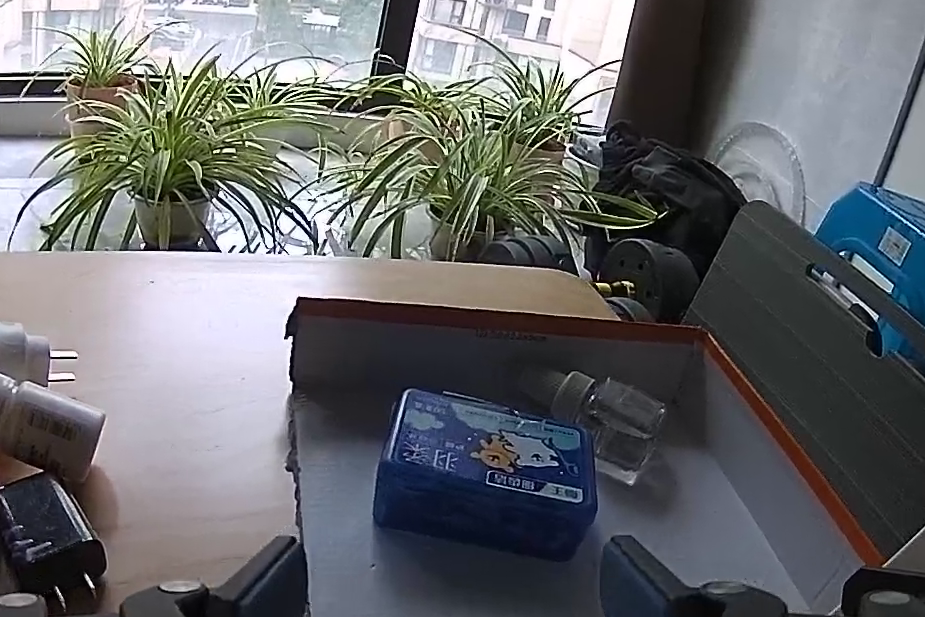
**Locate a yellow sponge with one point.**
I can't spot any yellow sponge.

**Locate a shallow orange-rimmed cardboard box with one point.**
column 760, row 418

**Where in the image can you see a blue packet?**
column 485, row 488

